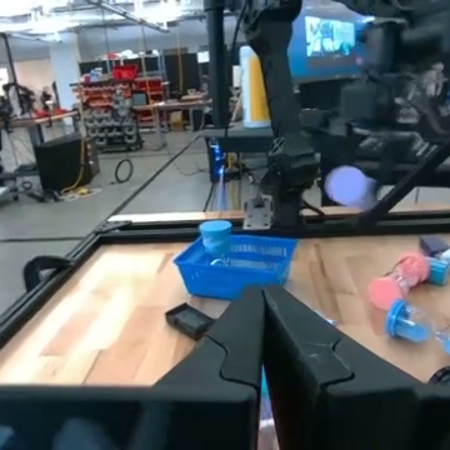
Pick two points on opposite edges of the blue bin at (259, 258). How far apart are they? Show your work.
Physical size ≈ 15.0 cm
Edges: (179, 267), (289, 267)
Apparent size = 289 - 179 = 110 px
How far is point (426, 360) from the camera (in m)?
0.417
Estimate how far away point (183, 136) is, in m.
5.754
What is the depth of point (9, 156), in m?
4.755
